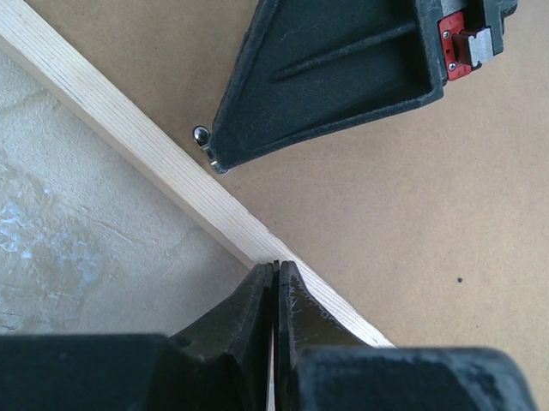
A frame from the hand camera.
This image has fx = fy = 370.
[request] Report the depth value at the spot at pixel (115,137).
[a] 7.2cm
[b] 47.5cm
[c] 13.4cm
[d] 25.3cm
[reply] [c] 13.4cm
[request] Camera distance of the spot at pixel (105,60)?
[a] 9.0cm
[b] 24.0cm
[c] 14.7cm
[reply] [c] 14.7cm
[request] how far away is the spot at pixel (287,141) from the camera in this shot
[a] 7.8cm
[b] 12.6cm
[reply] [b] 12.6cm
[request] Distance between the spot at pixel (115,137) and the spot at pixel (343,145) please
[a] 3.3cm
[b] 10.3cm
[c] 5.8cm
[reply] [b] 10.3cm
[request] What's the depth of the spot at pixel (96,298) in this frame?
[a] 14.5cm
[b] 7.3cm
[c] 57.1cm
[d] 28.7cm
[reply] [a] 14.5cm
[request] What distance separates the spot at pixel (130,115) from the camera?
[a] 13.7cm
[b] 8.8cm
[reply] [a] 13.7cm
[request] How far is the spot at pixel (515,19) from me, looking through this camera?
[a] 12.4cm
[b] 24.6cm
[reply] [b] 24.6cm
[request] Quick one: depth of the spot at pixel (343,145)?
[a] 12.5cm
[b] 26.4cm
[c] 18.2cm
[d] 38.3cm
[reply] [c] 18.2cm
